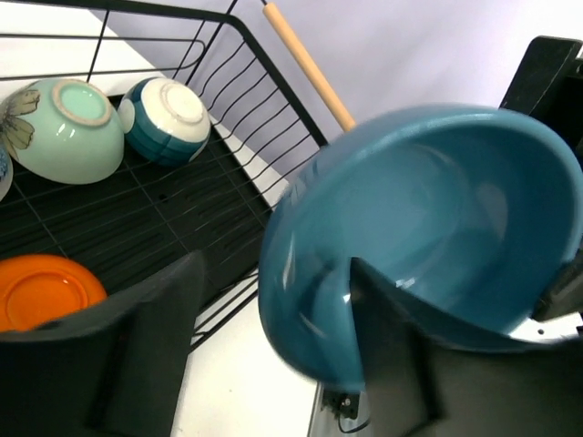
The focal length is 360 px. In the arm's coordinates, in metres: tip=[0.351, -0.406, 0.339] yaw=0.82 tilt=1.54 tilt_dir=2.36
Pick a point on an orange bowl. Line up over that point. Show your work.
Orange bowl: pixel (43, 287)
Spot straight below the gripper: (276, 263)
Gap right in the image ≈ -0.072 m
Gap up in the image ≈ 0.044 m (as if seen from straight overhead; perspective puts the point's pixel below the landing spot)
Image right, in the arm's axes = (cos(yaw), sin(yaw)) = (cos(0.82), sin(0.82)) = (0.682, 0.731)
Image up, in the arm's axes = (-sin(yaw), cos(yaw)) = (-0.731, 0.682)
Move = gap right * image right + gap up * image up = -0.072 * (0.682, 0.731) + 0.044 * (-0.731, 0.682) = (-0.081, -0.023) m
New position = tip + move = (0.351, -0.406) + (-0.081, -0.023) = (0.270, -0.429) m
Length of the move = sqrt((-0.081)^2 + (-0.023)^2) = 0.084 m
Lined up already (within 0.02 m)? 0.084 >= 0.02, so no
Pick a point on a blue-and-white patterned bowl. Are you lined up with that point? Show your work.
Blue-and-white patterned bowl: pixel (162, 114)
Spot straight below the gripper: (276, 263)
Gap right in the image ≈ -0.037 m
Gap up in the image ≈ 0.272 m
Image right, in the arm's axes = (cos(yaw), sin(yaw)) = (cos(0.82), sin(0.82)) = (0.682, 0.731)
Image up, in the arm's axes = (-sin(yaw), cos(yaw)) = (-0.731, 0.682)
Move = gap right * image right + gap up * image up = -0.037 * (0.682, 0.731) + 0.272 * (-0.731, 0.682) = (-0.224, 0.158) m
New position = tip + move = (0.351, -0.406) + (-0.224, 0.158) = (0.127, -0.248) m
Length of the move = sqrt((-0.224)^2 + 0.158^2) = 0.274 m
Lined up (within 0.02 m)? 0.274 >= 0.02, so no
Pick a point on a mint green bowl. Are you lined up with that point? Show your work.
Mint green bowl: pixel (61, 131)
Spot straight below the gripper: (276, 263)
Gap right in the image ≈ -0.114 m
Gap up in the image ≈ 0.192 m
Image right, in the arm's axes = (cos(yaw), sin(yaw)) = (cos(0.82), sin(0.82)) = (0.682, 0.731)
Image up, in the arm's axes = (-sin(yaw), cos(yaw)) = (-0.731, 0.682)
Move = gap right * image right + gap up * image up = -0.114 * (0.682, 0.731) + 0.192 * (-0.731, 0.682) = (-0.218, 0.048) m
New position = tip + move = (0.351, -0.406) + (-0.218, 0.048) = (0.133, -0.358) m
Length of the move = sqrt((-0.218)^2 + 0.048^2) = 0.223 m
Lined up (within 0.02 m)? 0.223 >= 0.02, so no
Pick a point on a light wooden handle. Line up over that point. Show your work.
Light wooden handle: pixel (306, 59)
Spot straight below the gripper: (276, 263)
Gap right in the image ≈ 0.087 m
Gap up in the image ≈ 0.371 m
Image right, in the arm's axes = (cos(yaw), sin(yaw)) = (cos(0.82), sin(0.82)) = (0.682, 0.731)
Image up, in the arm's axes = (-sin(yaw), cos(yaw)) = (-0.731, 0.682)
Move = gap right * image right + gap up * image up = 0.087 * (0.682, 0.731) + 0.371 * (-0.731, 0.682) = (-0.212, 0.317) m
New position = tip + move = (0.351, -0.406) + (-0.212, 0.317) = (0.139, -0.089) m
Length of the move = sqrt((-0.212)^2 + 0.317^2) = 0.381 m
Lined up already (within 0.02 m)? 0.381 >= 0.02, so no
